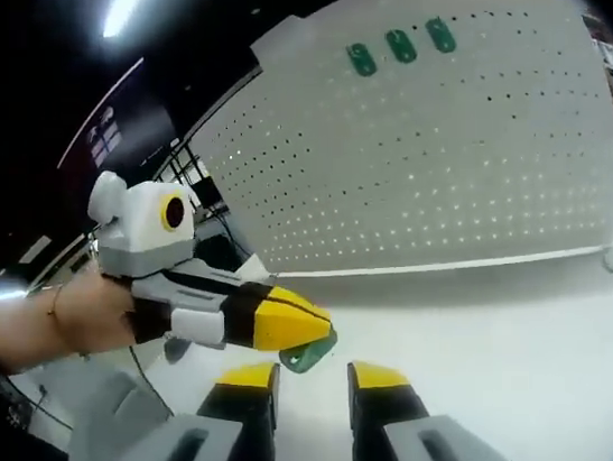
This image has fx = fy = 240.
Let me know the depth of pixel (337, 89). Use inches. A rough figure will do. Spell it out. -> Ten inches
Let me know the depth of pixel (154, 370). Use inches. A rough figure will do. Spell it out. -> Sixteen inches
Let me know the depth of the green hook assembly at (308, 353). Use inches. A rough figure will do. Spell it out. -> Five inches
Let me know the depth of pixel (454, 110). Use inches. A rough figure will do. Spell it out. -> Eight inches
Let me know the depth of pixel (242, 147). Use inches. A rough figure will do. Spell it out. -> Fifteen inches
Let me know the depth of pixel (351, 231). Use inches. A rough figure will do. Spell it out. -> Fifteen inches
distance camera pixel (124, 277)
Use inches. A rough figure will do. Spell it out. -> Five inches
